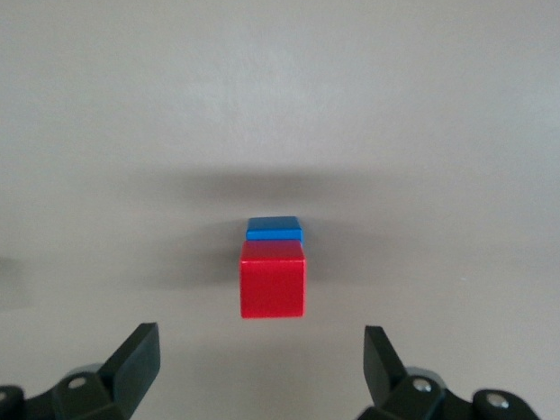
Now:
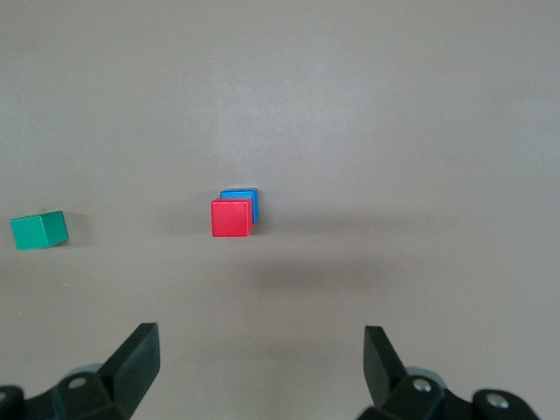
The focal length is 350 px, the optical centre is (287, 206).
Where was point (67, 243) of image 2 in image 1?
out of view
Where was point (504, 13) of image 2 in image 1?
out of view
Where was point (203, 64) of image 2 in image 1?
[211, 9]
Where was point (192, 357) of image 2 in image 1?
out of view
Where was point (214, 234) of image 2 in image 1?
[245, 315]
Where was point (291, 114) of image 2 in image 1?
[356, 101]
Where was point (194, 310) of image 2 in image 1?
[194, 397]
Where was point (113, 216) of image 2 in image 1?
[60, 262]
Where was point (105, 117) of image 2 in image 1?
[38, 96]
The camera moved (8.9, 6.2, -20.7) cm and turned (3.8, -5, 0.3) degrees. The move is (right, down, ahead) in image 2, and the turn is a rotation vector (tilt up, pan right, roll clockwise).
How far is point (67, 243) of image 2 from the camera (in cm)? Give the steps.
In image 1: out of view, so can't triangulate
Estimated depth ≈ 57.1 cm
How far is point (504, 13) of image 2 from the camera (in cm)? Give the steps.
In image 1: out of view, so can't triangulate
Estimated depth ≈ 51.3 cm
